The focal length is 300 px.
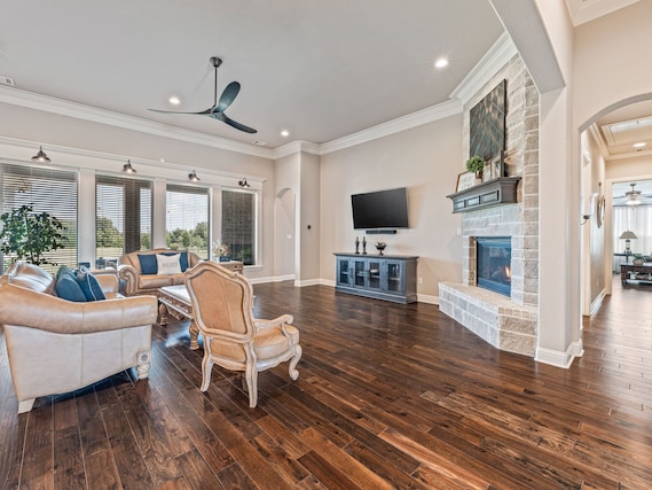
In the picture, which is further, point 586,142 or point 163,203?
point 163,203

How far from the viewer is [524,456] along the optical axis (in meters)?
1.72

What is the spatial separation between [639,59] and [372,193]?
4.05 m

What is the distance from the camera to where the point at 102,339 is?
90.7 inches

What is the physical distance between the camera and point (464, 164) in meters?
5.01

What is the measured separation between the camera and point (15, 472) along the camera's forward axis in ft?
4.84

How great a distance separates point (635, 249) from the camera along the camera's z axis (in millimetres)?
12445

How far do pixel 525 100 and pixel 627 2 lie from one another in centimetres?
96

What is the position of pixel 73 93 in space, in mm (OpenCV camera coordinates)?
(-3973, -2379, 4617)

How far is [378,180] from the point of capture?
21.1 ft

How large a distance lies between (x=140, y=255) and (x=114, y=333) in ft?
11.2

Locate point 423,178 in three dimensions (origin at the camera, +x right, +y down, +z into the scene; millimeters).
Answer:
(1778, -1226, 5686)

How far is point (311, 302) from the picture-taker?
217 inches

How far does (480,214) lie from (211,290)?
380 cm

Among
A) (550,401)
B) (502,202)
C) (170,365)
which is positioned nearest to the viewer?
(550,401)

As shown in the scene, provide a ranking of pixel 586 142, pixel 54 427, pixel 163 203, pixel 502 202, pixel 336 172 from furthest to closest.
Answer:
pixel 336 172
pixel 163 203
pixel 586 142
pixel 502 202
pixel 54 427

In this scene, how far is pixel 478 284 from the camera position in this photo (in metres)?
4.64

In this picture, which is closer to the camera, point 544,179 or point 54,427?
point 54,427

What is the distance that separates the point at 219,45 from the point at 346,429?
4.09 m

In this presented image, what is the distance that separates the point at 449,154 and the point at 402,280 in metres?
2.32

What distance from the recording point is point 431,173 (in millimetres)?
5569

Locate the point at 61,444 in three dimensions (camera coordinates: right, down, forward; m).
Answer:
(-1.53, 1.15, 1.69)
